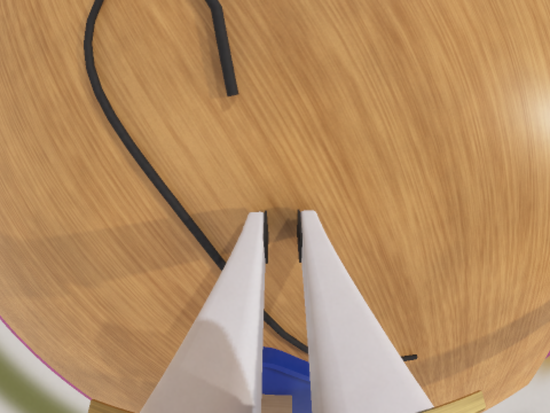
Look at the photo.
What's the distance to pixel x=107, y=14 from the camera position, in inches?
2.9 in
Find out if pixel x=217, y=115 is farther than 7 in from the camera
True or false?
false
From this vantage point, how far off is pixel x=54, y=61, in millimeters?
79 mm
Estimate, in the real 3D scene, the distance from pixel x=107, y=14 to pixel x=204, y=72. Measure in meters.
0.057 m
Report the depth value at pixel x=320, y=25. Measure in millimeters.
76 mm
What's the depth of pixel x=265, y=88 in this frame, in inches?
3.4 in
